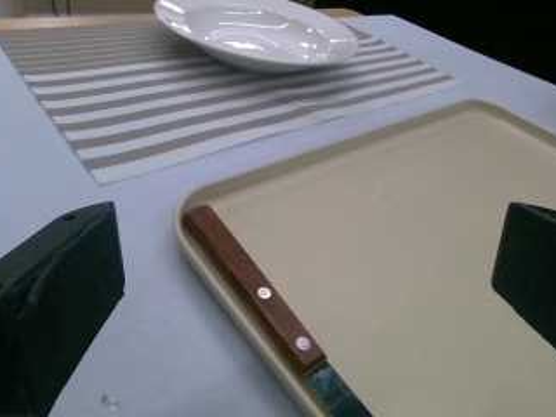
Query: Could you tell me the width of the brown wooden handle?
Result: Best guess: 1.4 cm.
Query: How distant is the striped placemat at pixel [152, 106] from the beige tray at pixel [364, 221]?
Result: They're about 18.4 cm apart.
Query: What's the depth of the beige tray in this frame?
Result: Its depth is about 23.6 cm.
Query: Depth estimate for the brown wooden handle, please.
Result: 15.0 cm from the camera.
